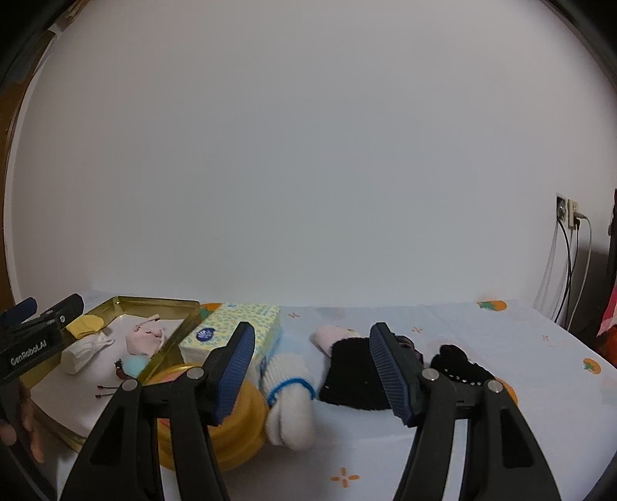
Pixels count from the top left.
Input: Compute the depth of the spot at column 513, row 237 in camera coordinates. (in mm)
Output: Looks like 421 millimeters.
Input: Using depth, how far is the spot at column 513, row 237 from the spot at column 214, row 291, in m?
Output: They're about 0.699 meters apart.
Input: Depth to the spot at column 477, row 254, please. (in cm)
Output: It's 43.4 centimeters away.
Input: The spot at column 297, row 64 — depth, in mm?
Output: 335 millimeters from the camera.
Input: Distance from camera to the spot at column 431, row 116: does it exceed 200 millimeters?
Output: Yes.
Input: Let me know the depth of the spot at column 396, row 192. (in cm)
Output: That's 40.6 centimeters.
